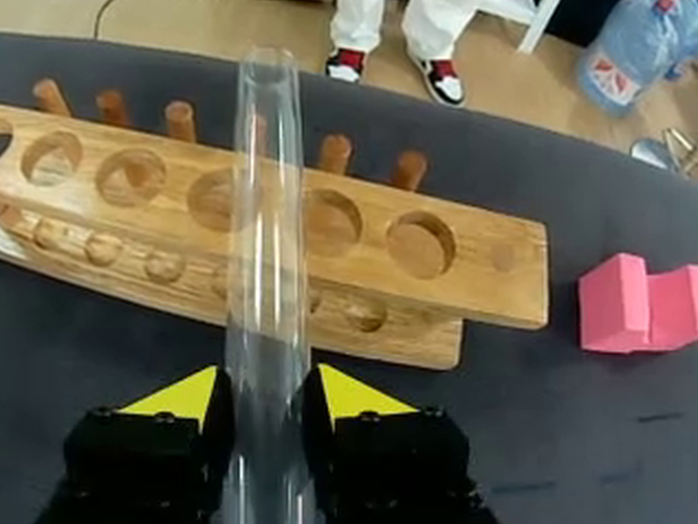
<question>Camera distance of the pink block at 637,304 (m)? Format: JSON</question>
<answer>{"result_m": 0.206}</answer>
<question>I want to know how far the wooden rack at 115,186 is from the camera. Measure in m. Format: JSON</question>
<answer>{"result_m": 0.129}</answer>
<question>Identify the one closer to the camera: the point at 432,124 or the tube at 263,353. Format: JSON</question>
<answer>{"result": "tube at 263,353"}</answer>
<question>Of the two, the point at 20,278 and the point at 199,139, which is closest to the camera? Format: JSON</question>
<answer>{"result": "point at 20,278"}</answer>
